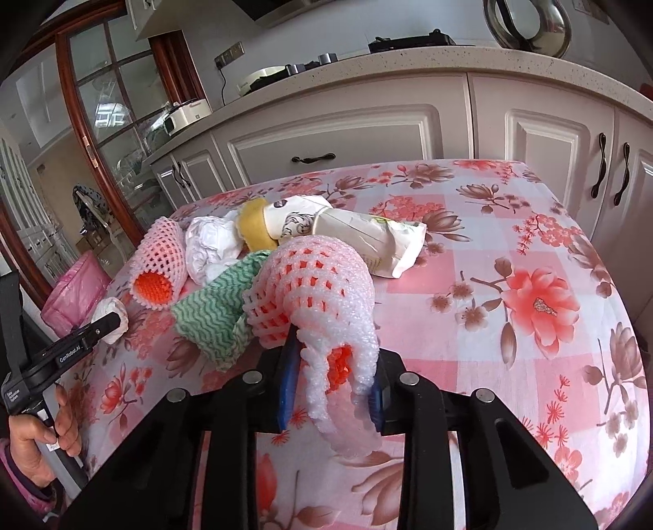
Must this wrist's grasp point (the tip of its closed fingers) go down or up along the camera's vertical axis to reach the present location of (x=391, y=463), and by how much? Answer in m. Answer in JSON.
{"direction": "down", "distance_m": 0.069}

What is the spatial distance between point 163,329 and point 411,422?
27.4cm

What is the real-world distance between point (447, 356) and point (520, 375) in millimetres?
53

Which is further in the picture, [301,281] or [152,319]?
[152,319]

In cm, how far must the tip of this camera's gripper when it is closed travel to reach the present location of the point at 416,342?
6.5

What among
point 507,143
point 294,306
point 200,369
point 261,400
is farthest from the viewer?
point 507,143

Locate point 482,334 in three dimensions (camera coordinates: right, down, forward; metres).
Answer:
(0.104, 0.044, 0.144)

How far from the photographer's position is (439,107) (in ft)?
1.112

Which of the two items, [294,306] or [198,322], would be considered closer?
[294,306]

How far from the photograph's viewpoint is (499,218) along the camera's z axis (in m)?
0.223

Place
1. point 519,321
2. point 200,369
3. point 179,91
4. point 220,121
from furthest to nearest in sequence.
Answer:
1. point 179,91
2. point 220,121
3. point 200,369
4. point 519,321

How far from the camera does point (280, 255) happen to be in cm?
10.8

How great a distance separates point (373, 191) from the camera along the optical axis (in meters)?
0.329

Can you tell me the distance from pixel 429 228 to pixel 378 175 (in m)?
0.166

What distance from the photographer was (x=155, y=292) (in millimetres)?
235

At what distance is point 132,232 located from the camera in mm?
1158

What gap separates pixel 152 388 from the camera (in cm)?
17.5

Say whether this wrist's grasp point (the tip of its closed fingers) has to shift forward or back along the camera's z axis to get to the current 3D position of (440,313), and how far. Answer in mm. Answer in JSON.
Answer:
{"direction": "forward", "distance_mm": 38}

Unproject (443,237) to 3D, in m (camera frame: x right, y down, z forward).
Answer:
(0.111, -0.030, 0.225)

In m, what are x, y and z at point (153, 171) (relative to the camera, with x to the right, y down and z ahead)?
(-0.974, -0.544, 1.072)

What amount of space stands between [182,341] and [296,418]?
147mm

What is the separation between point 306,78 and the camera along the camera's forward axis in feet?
1.274

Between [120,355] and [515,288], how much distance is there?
0.423 metres

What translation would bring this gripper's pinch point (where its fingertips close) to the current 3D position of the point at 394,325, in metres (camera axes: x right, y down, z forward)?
(0.045, 0.003, 0.042)

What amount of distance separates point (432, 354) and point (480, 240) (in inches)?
5.06

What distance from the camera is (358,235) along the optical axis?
0.644ft

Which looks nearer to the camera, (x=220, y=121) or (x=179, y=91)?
(x=220, y=121)
